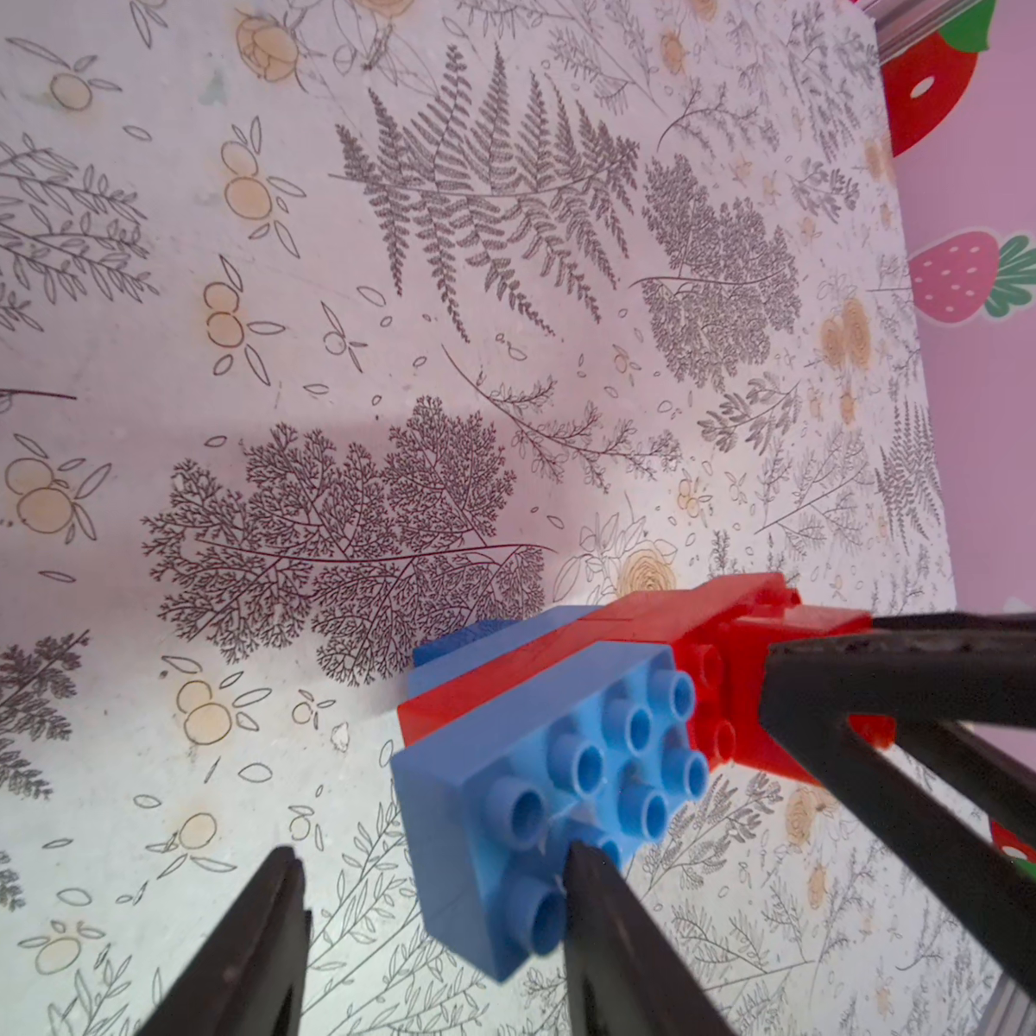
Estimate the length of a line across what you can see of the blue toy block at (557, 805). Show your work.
Actual span ≈ 5.5 cm
Edge pixels: (416, 886), (686, 732)
Span in the image = sqrt((686 - 416)^2 + (886 - 732)^2) = 311 px
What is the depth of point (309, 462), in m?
0.169
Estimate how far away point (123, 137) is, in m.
0.147
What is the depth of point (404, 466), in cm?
18.7
